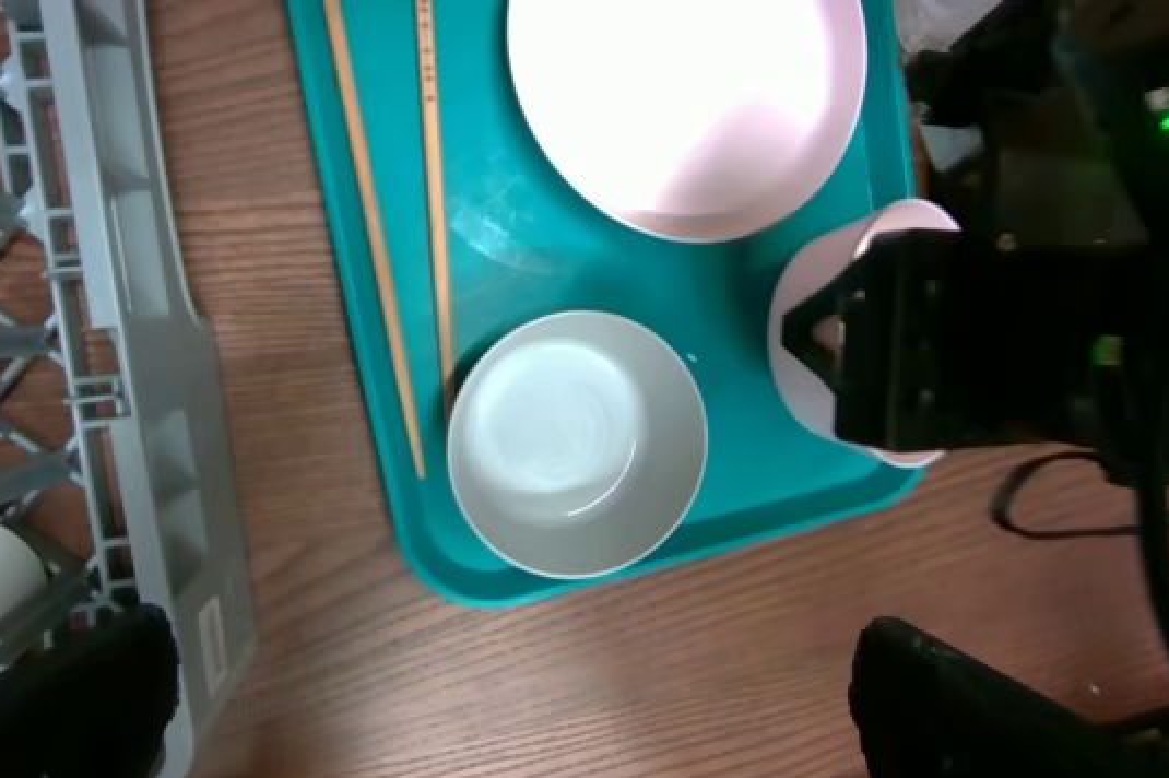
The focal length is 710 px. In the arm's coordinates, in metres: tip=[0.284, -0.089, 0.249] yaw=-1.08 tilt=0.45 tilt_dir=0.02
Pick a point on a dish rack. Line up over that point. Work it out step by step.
Dish rack: at (18, 97)
Where the gripper would land: (402, 434)
Offset right in the image ≈ -0.157 m
Offset up in the image ≈ 0.141 m
Image right, in the arm's axes = (cos(yaw), sin(yaw)) = (cos(-1.08), sin(-1.08)) = (0.471, -0.882)
Image up, in the arm's axes = (-sin(yaw), cos(yaw)) = (0.882, 0.471)
Move = offset right · image right + offset up · image up = -0.157 · (0.471, -0.882) + 0.141 · (0.882, 0.471) = (0.050, 0.205) m
New position = tip + move = (0.284, -0.089) + (0.050, 0.205) = (0.334, 0.116) m
Distance to move = √(0.050² + 0.205²) = 0.211 m
Already lined up (within 0.02 m)? 0.211 ≥ 0.02, so no
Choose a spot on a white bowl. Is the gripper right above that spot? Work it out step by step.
White bowl: at (575, 433)
Where the gripper would land: (402, 434)
Offset right in the image ≈ 0.086 m
Offset up in the image ≈ -0.001 m
Image right, in the arm's axes = (cos(yaw), sin(yaw)) = (cos(-1.08), sin(-1.08)) = (0.471, -0.882)
Image up, in the arm's axes = (-sin(yaw), cos(yaw)) = (0.882, 0.471)
Move = offset right · image right + offset up · image up = 0.086 · (0.471, -0.882) + (-0.001) · (0.882, 0.471) = (0.040, -0.076) m
New position = tip + move = (0.284, -0.089) + (0.040, -0.076) = (0.324, -0.165) m
Distance to move = √(0.040² + (-0.076)²) = 0.086 m
Lined up (within 0.02 m)? 0.086 ≥ 0.02, so no
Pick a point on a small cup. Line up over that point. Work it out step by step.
Small cup: at (789, 372)
Where the gripper would land: (402, 434)
Offset right in the image ≈ 0.161 m
Offset up in the image ≈ 0.033 m
Image right, in the arm's axes = (cos(yaw), sin(yaw)) = (cos(-1.08), sin(-1.08)) = (0.471, -0.882)
Image up, in the arm's axes = (-sin(yaw), cos(yaw)) = (0.882, 0.471)
Move = offset right · image right + offset up · image up = 0.161 · (0.471, -0.882) + 0.033 · (0.882, 0.471) = (0.105, -0.126) m
New position = tip + move = (0.284, -0.089) + (0.105, -0.126) = (0.389, -0.215) m
Distance to move = √(0.105² + (-0.126)²) = 0.164 m
Already lined up (within 0.02 m)? 0.164 ≥ 0.02, so no
